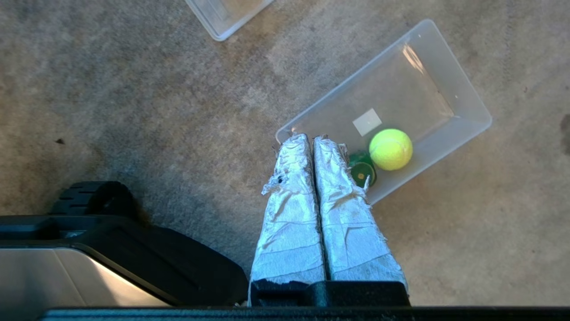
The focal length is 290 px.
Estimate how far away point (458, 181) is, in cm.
50.4
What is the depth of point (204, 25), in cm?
44.8
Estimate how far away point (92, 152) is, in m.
0.514
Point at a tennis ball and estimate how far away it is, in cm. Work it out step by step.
Position in the image: (390, 150)
Edges: (369, 149), (412, 149)
Apparent size = 412 - 369 = 43 px
Actual size ≈ 6.4 cm
Depth = focal length * actual size / apparent size = 290 * 6.4 / 43 = 43.2 cm
